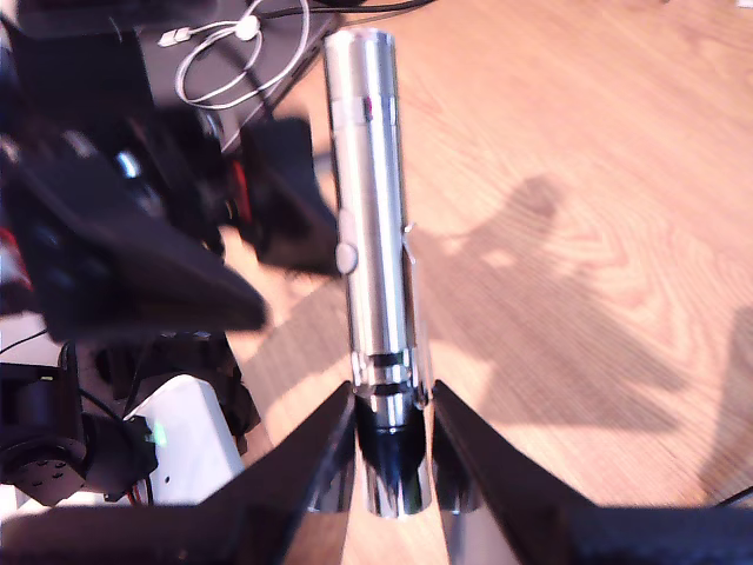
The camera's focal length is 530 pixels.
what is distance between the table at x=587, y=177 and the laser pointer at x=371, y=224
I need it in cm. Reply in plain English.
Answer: Measured in 3D, the distance from the table to the laser pointer is 32.6 centimetres.
